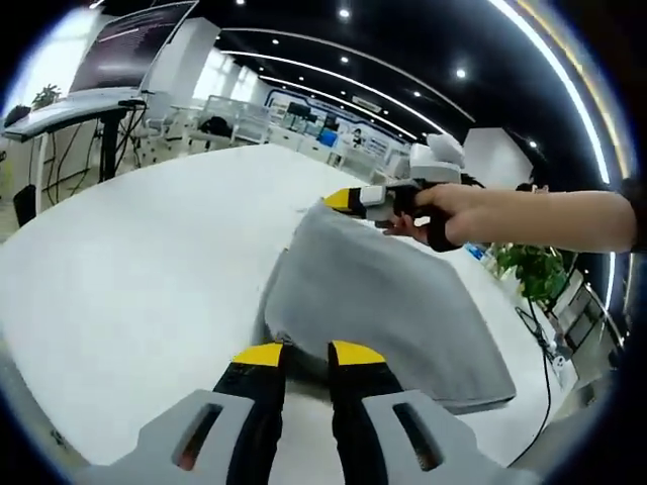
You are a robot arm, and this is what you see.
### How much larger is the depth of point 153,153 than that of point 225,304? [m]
About 2.0 m.

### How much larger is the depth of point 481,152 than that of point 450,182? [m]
About 2.5 m.

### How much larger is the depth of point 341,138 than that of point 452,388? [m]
About 2.9 m.

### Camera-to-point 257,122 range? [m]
About 2.4 m.

